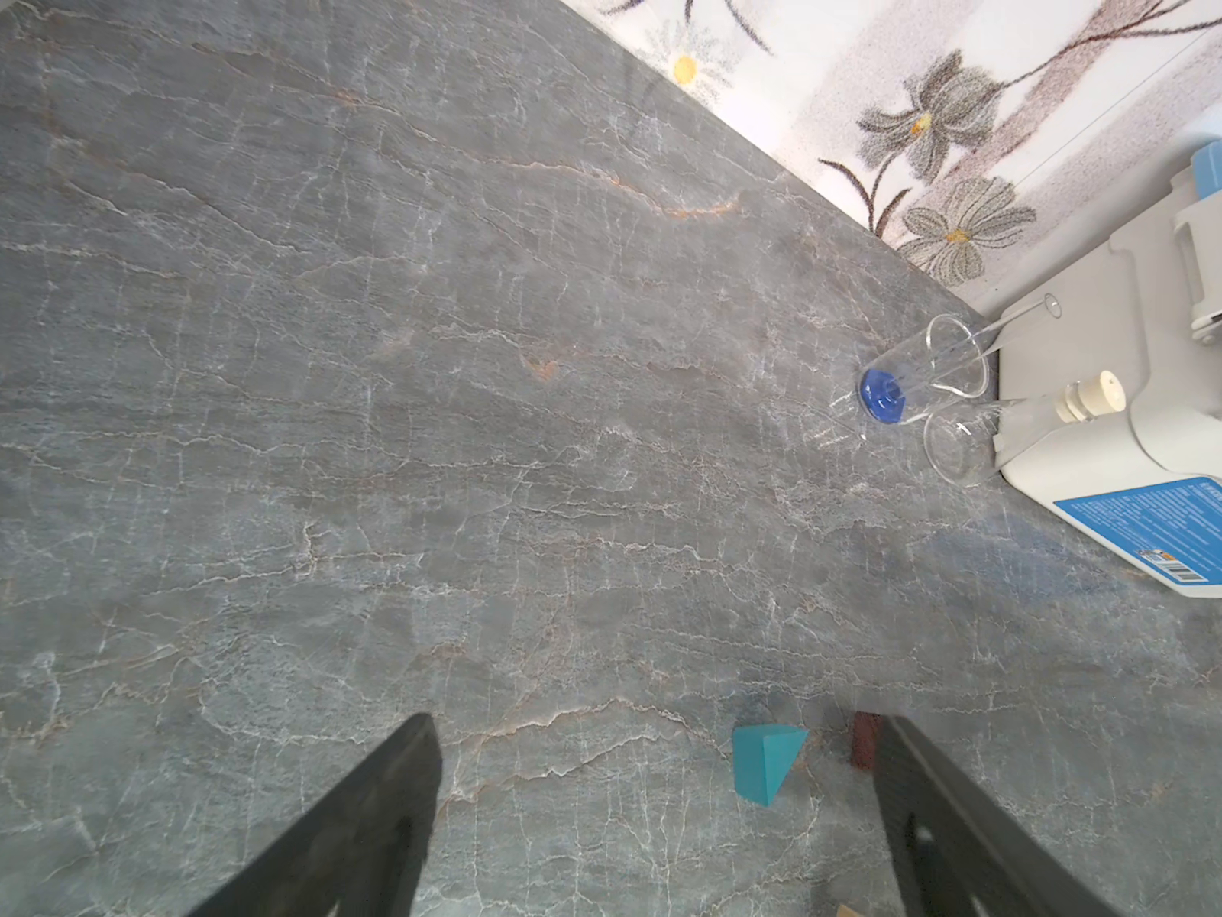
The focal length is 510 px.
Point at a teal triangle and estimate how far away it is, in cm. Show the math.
Location: (768, 746)
Edge pixels: (740, 794), (775, 724)
Span in pixels = sqrt((775 - 740)^2 + (794 - 724)^2) = 78 px
Actual span ≈ 3.8 cm
Depth = focal length * actual span / span in pixels = 510 * 3.8 / 78 = 24.8 cm
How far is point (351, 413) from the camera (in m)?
0.245
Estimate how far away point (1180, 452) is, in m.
0.335
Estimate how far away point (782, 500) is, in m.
0.337
